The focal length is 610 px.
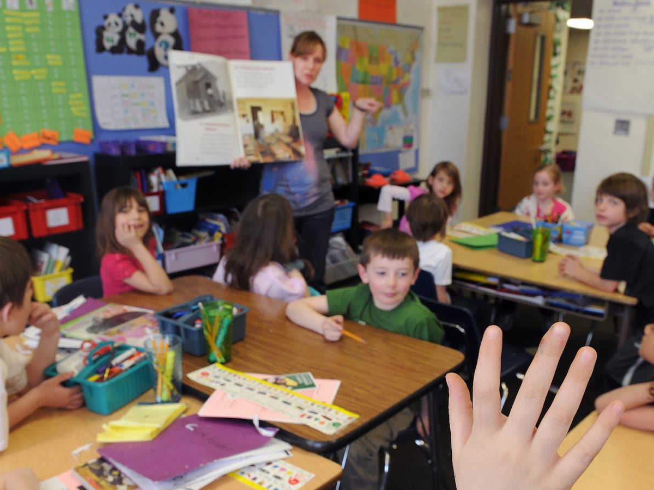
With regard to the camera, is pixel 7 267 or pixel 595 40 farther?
pixel 595 40

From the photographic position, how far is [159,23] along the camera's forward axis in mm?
3619

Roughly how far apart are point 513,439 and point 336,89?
14.4 feet

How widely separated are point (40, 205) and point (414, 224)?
180 centimetres

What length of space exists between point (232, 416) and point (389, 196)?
3.04 meters

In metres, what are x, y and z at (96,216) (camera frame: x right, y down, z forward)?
(-1.21, -0.15, 3.30)

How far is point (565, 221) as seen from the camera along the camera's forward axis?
333 centimetres

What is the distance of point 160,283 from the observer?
2.22 meters

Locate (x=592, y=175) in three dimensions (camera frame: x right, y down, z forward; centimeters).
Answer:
(220, -58, 493)

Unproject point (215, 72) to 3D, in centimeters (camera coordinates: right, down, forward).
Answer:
(-59, -91, 326)

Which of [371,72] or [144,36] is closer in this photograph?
[144,36]

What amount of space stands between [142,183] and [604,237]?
103 inches

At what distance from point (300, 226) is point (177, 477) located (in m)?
2.29

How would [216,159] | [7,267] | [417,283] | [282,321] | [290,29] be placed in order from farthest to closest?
[290,29]
[216,159]
[417,283]
[282,321]
[7,267]

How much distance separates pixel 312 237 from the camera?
3.42 m

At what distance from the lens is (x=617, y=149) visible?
15.5 ft

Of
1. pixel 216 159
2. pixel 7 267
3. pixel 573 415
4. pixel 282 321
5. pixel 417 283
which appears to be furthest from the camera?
pixel 216 159

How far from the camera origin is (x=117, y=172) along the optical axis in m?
3.34

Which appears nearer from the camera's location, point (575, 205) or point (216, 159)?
point (216, 159)

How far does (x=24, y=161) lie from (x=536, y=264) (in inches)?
98.5

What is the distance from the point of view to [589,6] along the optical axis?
5.01 m

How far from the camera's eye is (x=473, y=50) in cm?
541

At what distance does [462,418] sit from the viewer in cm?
64
